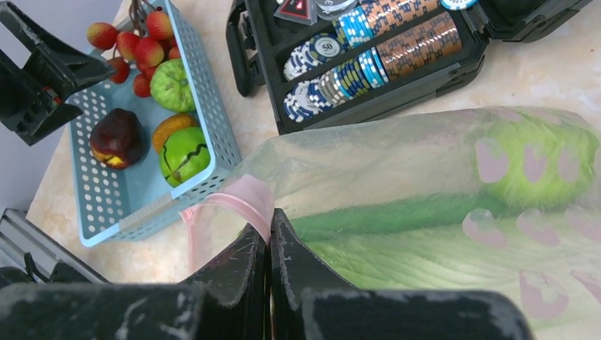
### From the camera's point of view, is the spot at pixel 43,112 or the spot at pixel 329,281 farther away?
the spot at pixel 43,112

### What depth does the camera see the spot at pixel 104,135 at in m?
0.472 m

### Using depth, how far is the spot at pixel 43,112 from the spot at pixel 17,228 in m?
0.383 m

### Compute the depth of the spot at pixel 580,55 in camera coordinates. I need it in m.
0.340 m

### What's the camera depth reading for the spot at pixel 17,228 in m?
0.613 m

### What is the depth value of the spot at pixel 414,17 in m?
0.354 m

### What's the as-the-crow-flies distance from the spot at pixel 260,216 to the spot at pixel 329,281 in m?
0.053 m

